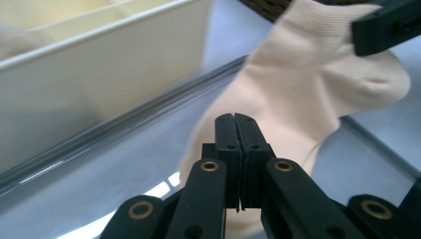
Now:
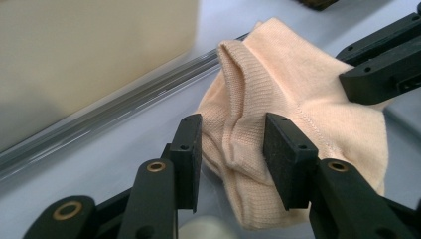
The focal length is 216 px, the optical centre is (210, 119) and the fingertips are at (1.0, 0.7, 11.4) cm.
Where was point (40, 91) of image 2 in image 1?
[89, 99]
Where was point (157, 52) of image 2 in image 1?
[173, 71]
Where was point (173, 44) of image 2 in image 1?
[185, 65]
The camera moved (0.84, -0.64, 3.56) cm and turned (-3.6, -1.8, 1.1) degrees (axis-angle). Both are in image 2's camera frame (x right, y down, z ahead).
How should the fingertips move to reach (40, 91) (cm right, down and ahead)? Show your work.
In image 1: (89, 99)
Lens distortion: small
Without the rotation = (89, 99) rotated by (3.6, 1.8, -1.1) degrees = (96, 88)
Shift in x = 96 − 40 = 56 px
Pixels from centre = 96 − 210 = -114 px
Depth = (focal length × move right − pixels from centre × move ahead) ÷ shift = (216 × 0.84 − (-114) × 3.56) ÷ 56 = (181.44 − (-405.84)) ÷ 56 = 587.28 ÷ 56 = 10.5 cm
Right of the camera = (x − centre x) × depth ÷ focal length = (40 − 210) × 10.5 ÷ 216 = -8.3 cm
Down from the camera = (y − centre y) × depth ÷ focal length = (91 − 119) × 10.5 ÷ 216 = -1.4 cm
Offset = (right, down, depth) − fingertips = (-8.3, -1.4, 10.5) − (1.0, 0.7, 11.4) = (-9.3, -2.1, -0.9) cm
Is that point where the fingertips would close? no
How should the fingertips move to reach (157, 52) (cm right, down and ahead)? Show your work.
In image 1: (173, 71)
Lens distortion: small
Without the rotation = (173, 71) rotated by (3.6, 1.8, -1.1) degrees = (178, 57)
Shift in x = 178 − 157 = 21 px
Pixels from centre = 178 − 210 = -32 px
Depth = (focal length × move right − pixels from centre × move ahead) ÷ shift = (216 × 0.84 − (-32) × 3.56) ÷ 21 = (181.44 − (-113.92)) ÷ 21 = 295.36 ÷ 21 = 14.1 cm
Right of the camera = (x − centre x) × depth ÷ focal length = (157 − 210) × 14.1 ÷ 216 = -3.5 cm
Down from the camera = (y − centre y) × depth ÷ focal length = (52 − 119) × 14.1 ÷ 216 = -4.4 cm
Offset = (right, down, depth) − fingertips = (-3.5, -4.4, 14.1) − (1.0, 0.7, 11.4) = (-4.5, -5.1, 2.7) cm
Is that point where the fingertips would close? no
